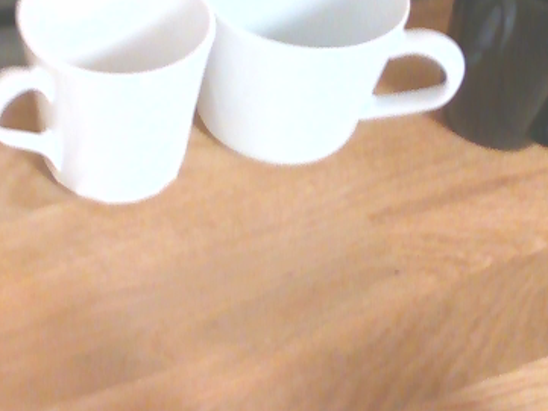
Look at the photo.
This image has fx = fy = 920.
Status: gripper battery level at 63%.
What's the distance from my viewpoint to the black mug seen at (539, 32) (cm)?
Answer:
approximately 41.9 cm
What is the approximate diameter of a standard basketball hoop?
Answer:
About 46 centimetres (18 inches)
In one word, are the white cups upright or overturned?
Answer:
Upright
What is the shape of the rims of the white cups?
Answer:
Round
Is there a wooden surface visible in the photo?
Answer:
Yes, there is.
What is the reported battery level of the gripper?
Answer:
The reported battery level of the gripper is 63%.
